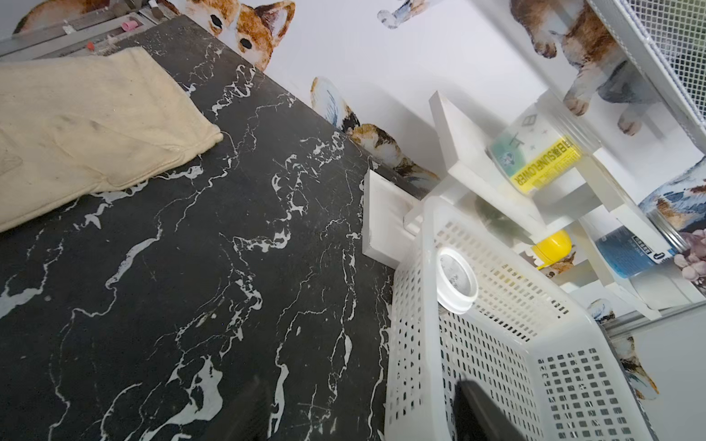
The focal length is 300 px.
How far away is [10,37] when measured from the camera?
0.327 metres

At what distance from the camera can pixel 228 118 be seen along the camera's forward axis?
381 millimetres

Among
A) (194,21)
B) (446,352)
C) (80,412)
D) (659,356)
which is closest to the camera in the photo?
(80,412)

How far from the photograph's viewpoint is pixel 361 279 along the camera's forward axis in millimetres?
358

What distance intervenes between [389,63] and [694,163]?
1.790 feet

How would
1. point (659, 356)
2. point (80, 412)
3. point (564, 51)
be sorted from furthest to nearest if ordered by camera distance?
point (659, 356) → point (564, 51) → point (80, 412)

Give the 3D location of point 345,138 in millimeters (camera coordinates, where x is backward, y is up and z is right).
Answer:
(-518, 130, -11)

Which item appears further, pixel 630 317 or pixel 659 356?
pixel 630 317

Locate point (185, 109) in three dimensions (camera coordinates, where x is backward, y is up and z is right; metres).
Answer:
(-0.330, 0.109, -0.176)

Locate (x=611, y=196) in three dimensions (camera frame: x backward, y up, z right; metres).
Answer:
(-0.309, 0.023, 0.273)

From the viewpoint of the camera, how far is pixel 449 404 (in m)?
0.319

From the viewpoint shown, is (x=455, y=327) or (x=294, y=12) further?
(x=294, y=12)

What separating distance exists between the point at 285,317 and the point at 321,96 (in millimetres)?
367

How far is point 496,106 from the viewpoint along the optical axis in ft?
1.595

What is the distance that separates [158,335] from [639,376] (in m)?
0.993

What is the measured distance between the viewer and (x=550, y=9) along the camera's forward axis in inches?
15.78

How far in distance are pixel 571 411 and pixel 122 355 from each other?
1.640 feet

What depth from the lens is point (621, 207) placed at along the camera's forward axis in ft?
0.988

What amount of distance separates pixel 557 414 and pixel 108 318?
0.513 meters

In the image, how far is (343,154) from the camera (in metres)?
0.487

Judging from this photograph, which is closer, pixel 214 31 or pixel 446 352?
pixel 446 352

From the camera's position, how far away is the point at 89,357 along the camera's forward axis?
0.628ft

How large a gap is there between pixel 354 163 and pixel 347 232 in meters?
0.144
